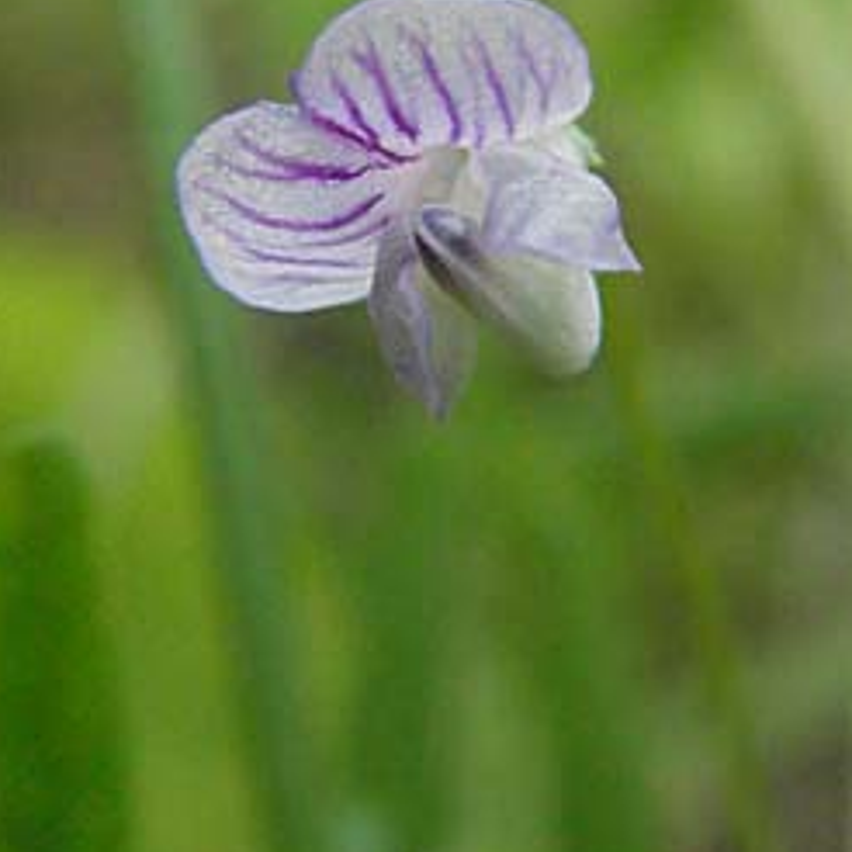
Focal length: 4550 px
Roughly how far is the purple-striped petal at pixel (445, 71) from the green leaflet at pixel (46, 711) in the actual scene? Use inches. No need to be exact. 1
